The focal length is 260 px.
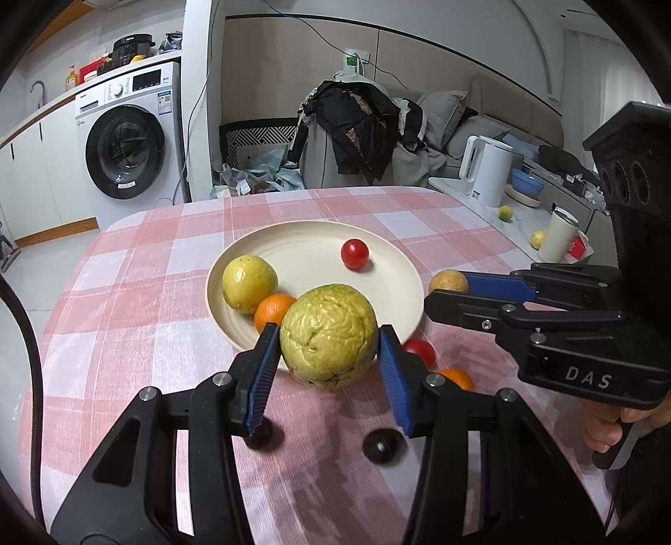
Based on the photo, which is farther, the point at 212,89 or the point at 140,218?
the point at 212,89

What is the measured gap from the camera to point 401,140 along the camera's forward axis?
1364mm

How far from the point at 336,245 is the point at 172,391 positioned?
0.898 feet

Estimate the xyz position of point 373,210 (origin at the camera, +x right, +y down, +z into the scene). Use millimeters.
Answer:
(86, -100, 485)

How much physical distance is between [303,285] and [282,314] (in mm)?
90

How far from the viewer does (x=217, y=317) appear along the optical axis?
0.221 meters

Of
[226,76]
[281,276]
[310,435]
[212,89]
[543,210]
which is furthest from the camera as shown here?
[226,76]

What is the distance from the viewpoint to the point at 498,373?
0.211 meters

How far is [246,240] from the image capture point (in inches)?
12.64

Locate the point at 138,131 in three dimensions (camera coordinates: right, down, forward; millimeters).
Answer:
(-1085, -746, 1018)

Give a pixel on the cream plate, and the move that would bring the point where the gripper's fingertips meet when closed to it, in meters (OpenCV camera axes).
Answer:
[310, 252], offset (-0.024, -0.049, 0.216)

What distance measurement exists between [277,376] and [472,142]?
3.343 ft

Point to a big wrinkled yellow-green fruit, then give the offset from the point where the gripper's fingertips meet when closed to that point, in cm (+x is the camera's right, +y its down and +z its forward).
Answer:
[328,331], offset (0.0, -0.5, -2.2)

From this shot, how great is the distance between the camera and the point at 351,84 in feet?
4.030

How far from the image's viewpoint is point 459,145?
1539 millimetres

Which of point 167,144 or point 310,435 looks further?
point 167,144

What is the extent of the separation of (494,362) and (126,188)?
170.9cm

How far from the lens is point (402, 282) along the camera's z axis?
0.296m

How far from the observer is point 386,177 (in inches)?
56.57

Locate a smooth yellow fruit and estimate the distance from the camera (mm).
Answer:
(249, 284), 231 mm
